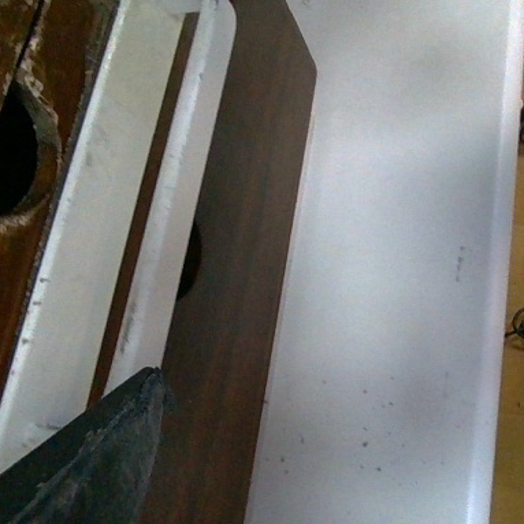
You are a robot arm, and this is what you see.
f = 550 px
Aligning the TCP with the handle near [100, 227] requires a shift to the left.
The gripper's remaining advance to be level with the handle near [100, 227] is 7.9cm.
